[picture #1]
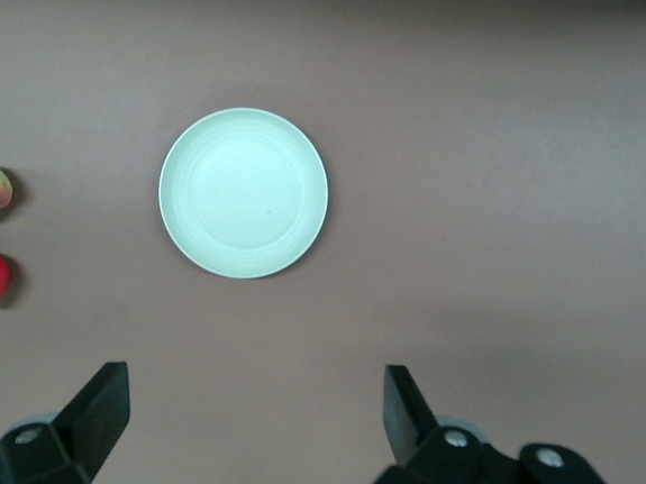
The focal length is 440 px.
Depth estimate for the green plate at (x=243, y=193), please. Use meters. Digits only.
0.601
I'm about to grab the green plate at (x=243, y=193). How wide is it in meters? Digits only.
0.230
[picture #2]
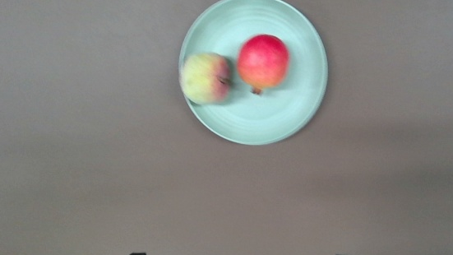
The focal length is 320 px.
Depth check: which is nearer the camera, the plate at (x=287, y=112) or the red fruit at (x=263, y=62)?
red fruit
